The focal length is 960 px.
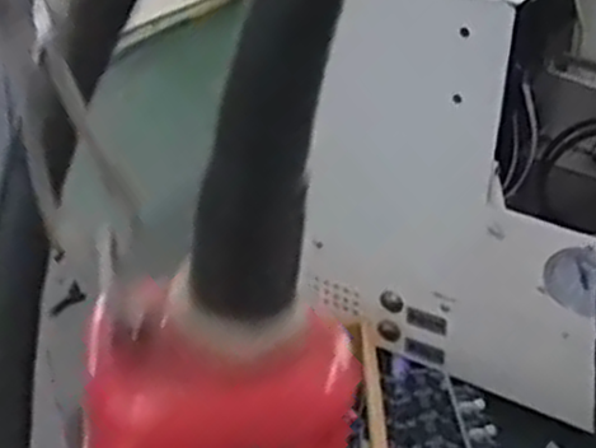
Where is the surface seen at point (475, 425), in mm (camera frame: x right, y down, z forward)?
(112, 127, 592)

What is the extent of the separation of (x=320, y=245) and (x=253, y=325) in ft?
1.67

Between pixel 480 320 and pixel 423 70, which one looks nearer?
pixel 423 70

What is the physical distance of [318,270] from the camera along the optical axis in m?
0.66

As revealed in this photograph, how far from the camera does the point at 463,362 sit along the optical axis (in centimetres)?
62.0

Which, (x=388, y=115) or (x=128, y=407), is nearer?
(x=128, y=407)

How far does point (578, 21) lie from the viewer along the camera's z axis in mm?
649

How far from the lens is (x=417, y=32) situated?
53.1cm

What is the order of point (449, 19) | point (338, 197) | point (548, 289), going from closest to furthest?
point (449, 19) < point (548, 289) < point (338, 197)

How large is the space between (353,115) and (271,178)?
1.501ft

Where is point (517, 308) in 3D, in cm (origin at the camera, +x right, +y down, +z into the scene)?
(13.4, 5.1, 57.5)

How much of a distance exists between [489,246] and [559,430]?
0.439 feet

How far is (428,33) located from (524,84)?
9.6 cm

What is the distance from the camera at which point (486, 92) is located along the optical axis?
51.9cm

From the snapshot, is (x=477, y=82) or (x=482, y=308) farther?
(x=482, y=308)

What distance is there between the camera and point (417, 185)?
0.58 metres

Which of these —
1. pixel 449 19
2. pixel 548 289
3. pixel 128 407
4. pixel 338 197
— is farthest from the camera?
pixel 338 197

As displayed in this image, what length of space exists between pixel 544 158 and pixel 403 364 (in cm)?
17.0

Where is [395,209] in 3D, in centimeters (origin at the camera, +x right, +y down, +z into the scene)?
(6.1, -0.9, 59.9)

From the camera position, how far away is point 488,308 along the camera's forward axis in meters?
0.59

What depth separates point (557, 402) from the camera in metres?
0.59

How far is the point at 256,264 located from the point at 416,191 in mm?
454

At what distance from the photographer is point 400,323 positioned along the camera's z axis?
63.6cm
